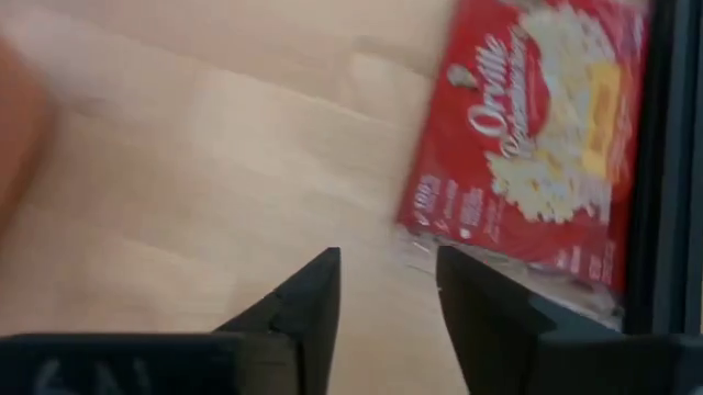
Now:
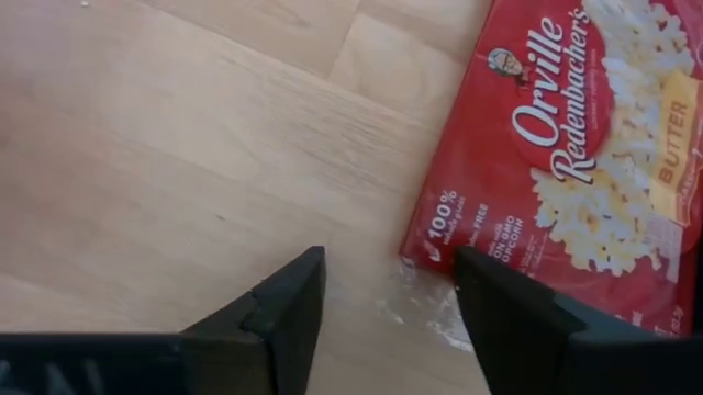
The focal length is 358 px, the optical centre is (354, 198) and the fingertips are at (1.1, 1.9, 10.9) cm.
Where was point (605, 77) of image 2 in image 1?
[542, 76]
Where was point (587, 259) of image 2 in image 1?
[535, 213]
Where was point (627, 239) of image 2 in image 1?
[566, 195]
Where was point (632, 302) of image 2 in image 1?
[572, 241]
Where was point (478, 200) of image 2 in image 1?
[449, 179]
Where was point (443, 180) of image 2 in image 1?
[422, 168]
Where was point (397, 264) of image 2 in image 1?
[395, 228]
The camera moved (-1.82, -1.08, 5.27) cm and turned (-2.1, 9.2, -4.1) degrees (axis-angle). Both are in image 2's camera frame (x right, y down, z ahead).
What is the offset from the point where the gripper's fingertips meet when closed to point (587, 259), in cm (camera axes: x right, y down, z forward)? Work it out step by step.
Match in image 1: (535, 213)
Lens distortion: small
Without the rotation = (535, 213) rotated by (2.1, -9.2, 4.1) degrees = (467, 209)
Parallax in x = 467 - 587 = -120 px
Pixels from centre = 467 - 354 = 113 px
Depth = (focal length * move right - pixels from centre * move ahead) / parallax = (358 * (-1.82) - 113 * 5.27) / (-120) = (-651.56 - 595.51) / (-120) = -1247.07 / (-120) = 10.4 cm
Right of the camera = (x - centre x) * depth / focal length = (587 - 354) * 10.4 / 358 = 6.8 cm
Down from the camera = (y - centre y) * depth / focal length = (259 - 198) * 10.4 / 358 = 1.8 cm
Offset = (right, down, depth) - fingertips = (6.8, 1.8, 10.4) - (1.1, 1.9, 10.9) = (5.7, -0.1, -0.5) cm
Between the fingers? no
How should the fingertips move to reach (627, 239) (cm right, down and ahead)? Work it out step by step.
Match in image 1: (566, 195)
Lens distortion: small
Without the rotation = (566, 195) rotated by (2.1, -9.2, 4.1) degrees = (495, 195)
Parallax in x = 495 - 627 = -132 px
Pixels from centre = 495 - 354 = 141 px
Depth = (focal length * move right - pixels from centre * move ahead) / parallax = (358 * (-1.82) - 141 * 5.27) / (-132) = (-651.56 - 743.07) / (-132) = -1394.63 / (-132) = 10.6 cm
Right of the camera = (x - centre x) * depth / focal length = (627 - 354) * 10.6 / 358 = 8.1 cm
Down from the camera = (y - centre y) * depth / focal length = (239 - 198) * 10.6 / 358 = 1.2 cm
Offset = (right, down, depth) - fingertips = (8.1, 1.2, 10.6) - (1.1, 1.9, 10.9) = (7.0, -0.7, -0.3) cm
Between the fingers? no
